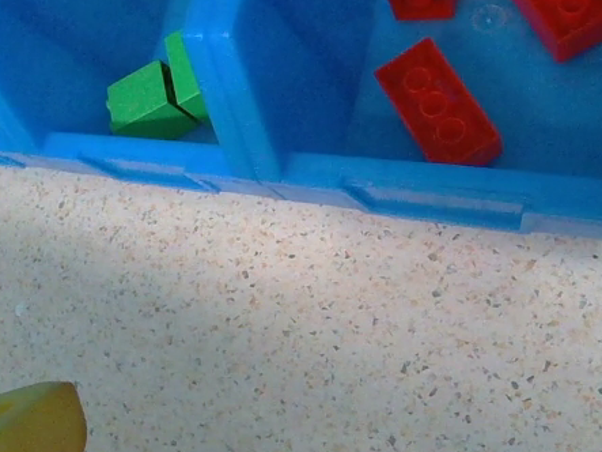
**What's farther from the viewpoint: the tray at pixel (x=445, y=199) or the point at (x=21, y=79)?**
the point at (x=21, y=79)

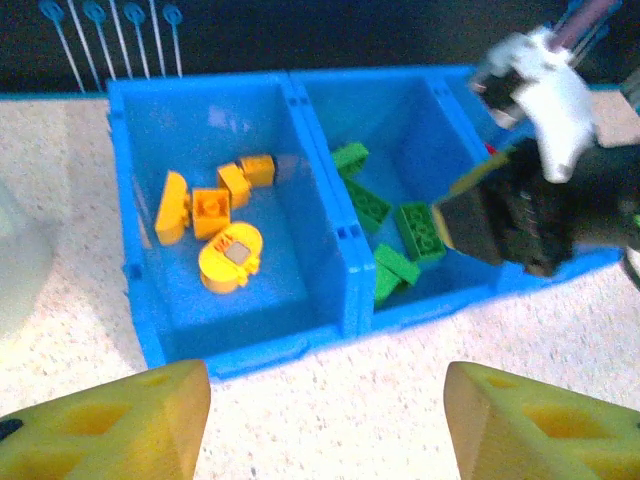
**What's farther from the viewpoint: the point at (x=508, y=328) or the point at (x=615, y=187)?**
the point at (x=508, y=328)

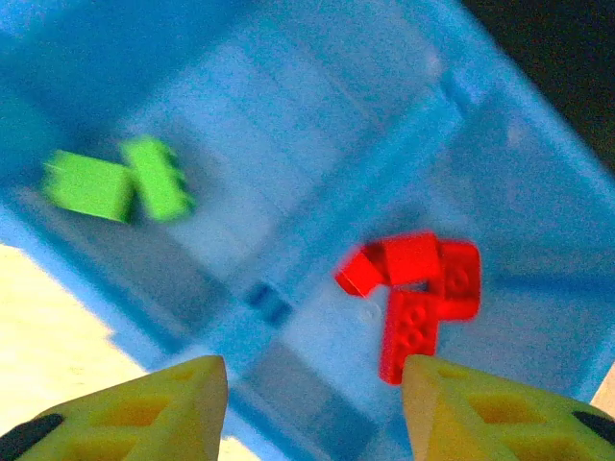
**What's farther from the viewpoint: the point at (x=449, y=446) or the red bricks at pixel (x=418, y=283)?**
the red bricks at pixel (x=418, y=283)

